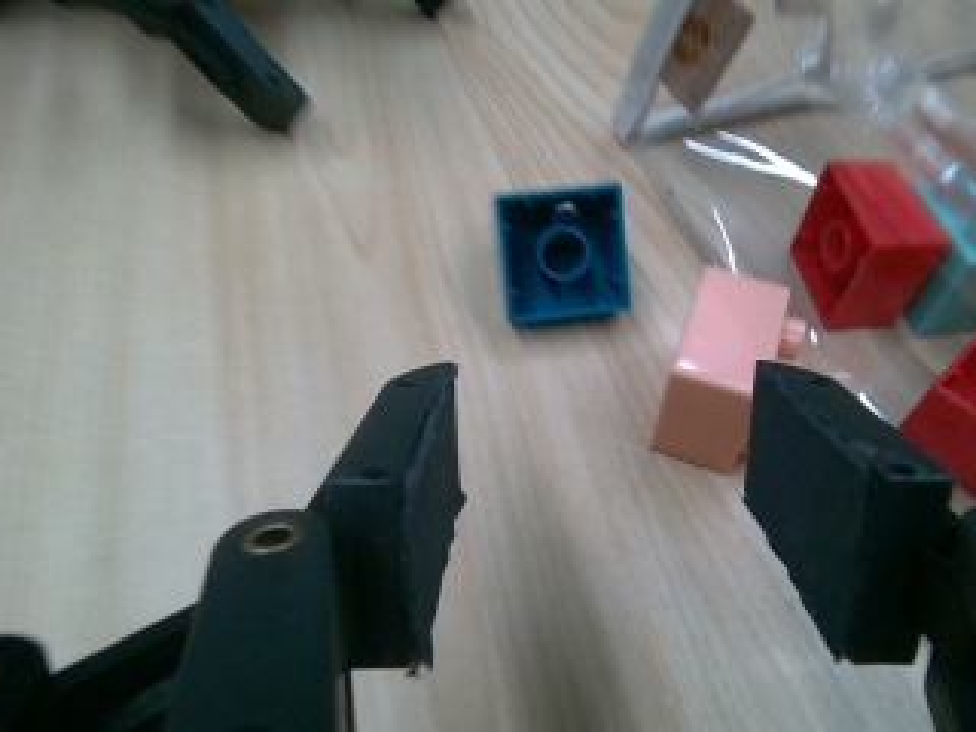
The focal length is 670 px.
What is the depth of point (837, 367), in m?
0.170
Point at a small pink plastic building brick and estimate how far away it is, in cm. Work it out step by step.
Pixel: (739, 330)
Edge pixels: (698, 465), (762, 280)
Apparent span = √((762 - 698)² + (465 - 280)²) = 196 px
True span ≈ 4.3 cm
Depth = focal length · true span / apparent span = 670 · 4.3 / 196 = 14.7 cm
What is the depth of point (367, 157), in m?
0.218
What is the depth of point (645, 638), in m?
0.131
